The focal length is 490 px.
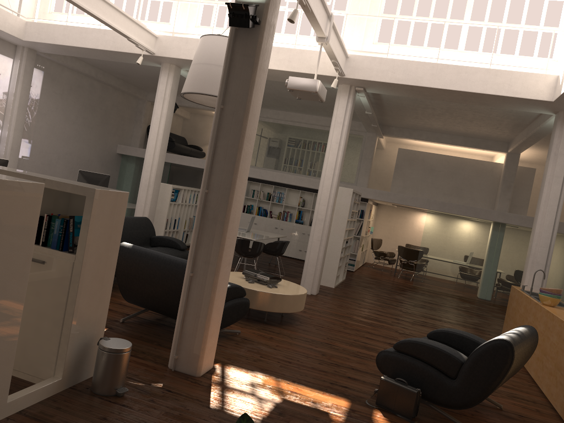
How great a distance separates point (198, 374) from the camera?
546 centimetres

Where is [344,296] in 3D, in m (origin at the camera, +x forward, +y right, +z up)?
(12.21, 1.56, -2.11)

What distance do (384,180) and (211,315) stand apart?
665 inches

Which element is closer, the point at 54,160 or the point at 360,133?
the point at 54,160

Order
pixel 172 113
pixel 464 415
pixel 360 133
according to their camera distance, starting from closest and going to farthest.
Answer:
pixel 464 415 → pixel 172 113 → pixel 360 133

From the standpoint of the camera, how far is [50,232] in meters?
4.64

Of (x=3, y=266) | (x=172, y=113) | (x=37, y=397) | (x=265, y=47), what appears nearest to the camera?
(x=3, y=266)

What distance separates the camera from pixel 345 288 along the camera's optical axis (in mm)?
13311

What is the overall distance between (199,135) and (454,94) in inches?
605

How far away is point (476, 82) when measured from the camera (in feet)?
32.8

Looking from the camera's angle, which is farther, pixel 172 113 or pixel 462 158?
pixel 462 158

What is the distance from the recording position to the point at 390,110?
1490cm

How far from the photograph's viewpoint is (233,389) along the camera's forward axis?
17.4 ft

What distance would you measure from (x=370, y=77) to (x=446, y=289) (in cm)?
873

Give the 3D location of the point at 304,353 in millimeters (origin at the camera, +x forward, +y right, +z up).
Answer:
(7038, 329, -2044)

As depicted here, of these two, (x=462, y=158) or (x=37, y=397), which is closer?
(x=37, y=397)

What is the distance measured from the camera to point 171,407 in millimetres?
4634

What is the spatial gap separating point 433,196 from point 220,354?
42.7 ft

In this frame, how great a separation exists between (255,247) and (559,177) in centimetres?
675

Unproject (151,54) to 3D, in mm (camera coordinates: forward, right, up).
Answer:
(11994, -3199, 3861)

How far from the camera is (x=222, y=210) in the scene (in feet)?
17.7

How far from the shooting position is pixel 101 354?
4.61 meters

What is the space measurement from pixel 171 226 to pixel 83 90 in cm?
662
